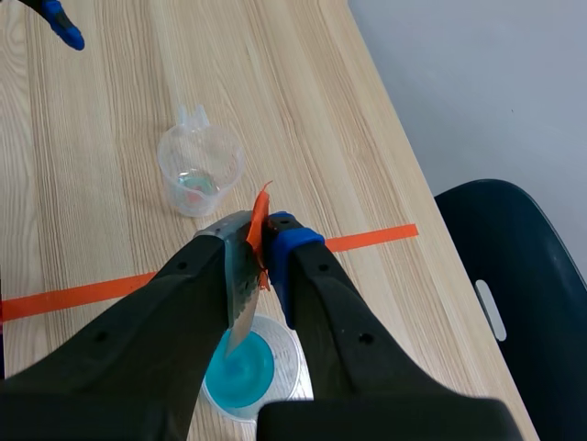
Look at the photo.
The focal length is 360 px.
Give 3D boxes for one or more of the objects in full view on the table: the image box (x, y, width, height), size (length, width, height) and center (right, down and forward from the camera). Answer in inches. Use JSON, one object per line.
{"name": "clear plastic cup", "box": [157, 106, 87, 111], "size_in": [6.7, 4.3, 3.5], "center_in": [-4.4, -3.5, 17.7]}

